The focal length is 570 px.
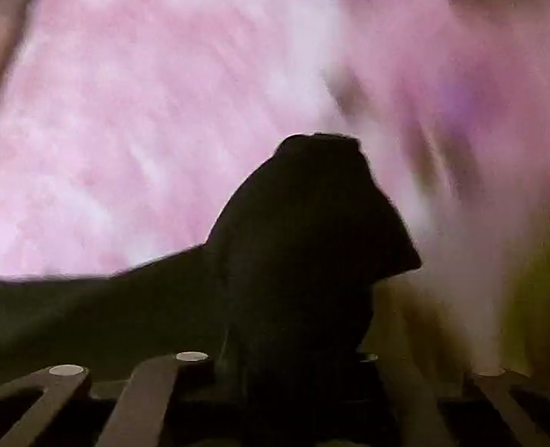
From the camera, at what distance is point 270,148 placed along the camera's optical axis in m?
0.243

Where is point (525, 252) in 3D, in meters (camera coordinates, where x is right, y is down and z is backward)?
(0.074, 0.010, -0.161)

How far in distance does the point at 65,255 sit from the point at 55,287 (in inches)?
1.38

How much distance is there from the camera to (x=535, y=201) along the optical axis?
0.536ft

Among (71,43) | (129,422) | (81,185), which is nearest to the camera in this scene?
(129,422)

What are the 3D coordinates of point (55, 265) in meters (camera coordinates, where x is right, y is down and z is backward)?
(-0.130, 0.026, -0.327)

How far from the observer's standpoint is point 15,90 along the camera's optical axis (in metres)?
0.478

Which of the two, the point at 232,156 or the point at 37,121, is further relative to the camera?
the point at 37,121

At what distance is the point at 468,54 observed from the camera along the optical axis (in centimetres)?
19.3

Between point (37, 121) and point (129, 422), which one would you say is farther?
point (37, 121)

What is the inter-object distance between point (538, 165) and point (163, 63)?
227mm

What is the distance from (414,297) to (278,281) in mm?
107

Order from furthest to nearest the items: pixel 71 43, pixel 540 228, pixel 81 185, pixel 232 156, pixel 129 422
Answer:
pixel 71 43
pixel 81 185
pixel 232 156
pixel 540 228
pixel 129 422

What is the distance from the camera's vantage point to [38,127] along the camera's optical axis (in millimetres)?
412

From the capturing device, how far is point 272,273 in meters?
0.084

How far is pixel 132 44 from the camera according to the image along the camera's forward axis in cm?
35.4

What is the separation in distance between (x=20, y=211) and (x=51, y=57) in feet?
0.463

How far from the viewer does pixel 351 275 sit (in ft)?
0.278

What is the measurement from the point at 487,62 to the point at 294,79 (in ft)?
0.293

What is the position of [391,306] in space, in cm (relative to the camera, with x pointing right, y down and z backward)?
(3.8, 2.7, -18.4)

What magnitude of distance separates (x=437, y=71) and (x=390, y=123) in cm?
2.6

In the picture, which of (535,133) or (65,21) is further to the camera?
(65,21)

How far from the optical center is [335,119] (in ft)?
0.739
